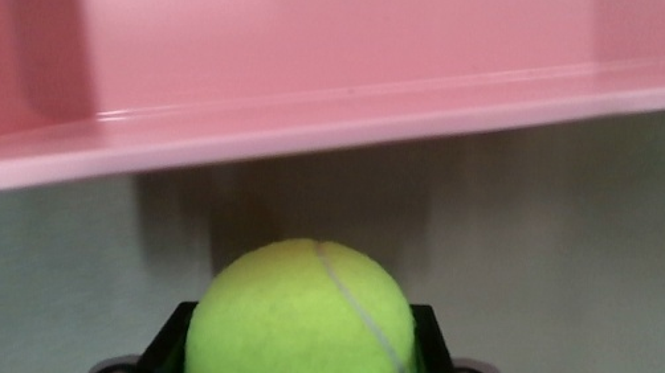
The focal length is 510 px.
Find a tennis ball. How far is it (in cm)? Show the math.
Pixel: (300, 371)
Edge pixels: (186, 348), (413, 348)
Apparent span = 413 - 186 = 227 px
Physical span ≈ 5.6 cm
Depth = focal length * physical span / apparent span = 510 * 5.6 / 227 = 12.6 cm
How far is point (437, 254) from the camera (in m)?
0.189
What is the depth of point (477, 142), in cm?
19.0
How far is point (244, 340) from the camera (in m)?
0.119
